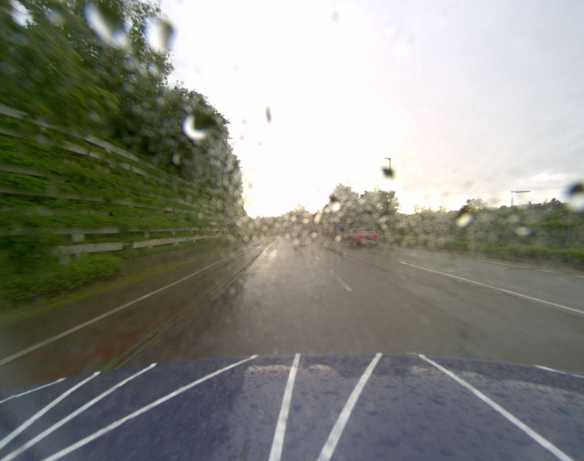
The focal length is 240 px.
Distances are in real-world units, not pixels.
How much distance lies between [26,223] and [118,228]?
2.92m

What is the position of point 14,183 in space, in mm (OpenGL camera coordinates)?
(-7152, 1210, -6460)

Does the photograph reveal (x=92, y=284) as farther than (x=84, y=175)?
No

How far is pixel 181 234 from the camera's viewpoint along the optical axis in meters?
13.6

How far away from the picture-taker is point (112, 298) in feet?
20.0

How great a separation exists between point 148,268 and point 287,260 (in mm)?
6213

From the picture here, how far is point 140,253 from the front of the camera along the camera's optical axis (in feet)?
31.9

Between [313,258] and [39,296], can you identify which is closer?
[39,296]

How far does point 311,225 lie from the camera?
54.9 meters

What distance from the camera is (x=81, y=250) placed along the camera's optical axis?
727 centimetres

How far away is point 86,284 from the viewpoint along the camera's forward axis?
6579mm

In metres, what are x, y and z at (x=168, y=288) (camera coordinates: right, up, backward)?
(-3.44, -1.63, -6.88)

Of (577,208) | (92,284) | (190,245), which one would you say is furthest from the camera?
(577,208)

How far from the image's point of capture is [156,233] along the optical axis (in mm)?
10807

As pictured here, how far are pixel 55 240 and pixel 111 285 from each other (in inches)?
76.0

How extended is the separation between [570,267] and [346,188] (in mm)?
34259

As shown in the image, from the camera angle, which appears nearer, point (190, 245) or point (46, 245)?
point (46, 245)

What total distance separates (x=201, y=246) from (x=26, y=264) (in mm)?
10151

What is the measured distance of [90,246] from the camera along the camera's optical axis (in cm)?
762

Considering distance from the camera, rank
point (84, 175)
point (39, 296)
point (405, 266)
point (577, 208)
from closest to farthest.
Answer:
point (39, 296), point (84, 175), point (405, 266), point (577, 208)

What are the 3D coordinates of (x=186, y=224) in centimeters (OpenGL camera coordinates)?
(-590, 35, -1380)

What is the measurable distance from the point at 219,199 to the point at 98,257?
2058 centimetres

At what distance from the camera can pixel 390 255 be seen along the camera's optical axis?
43.4ft
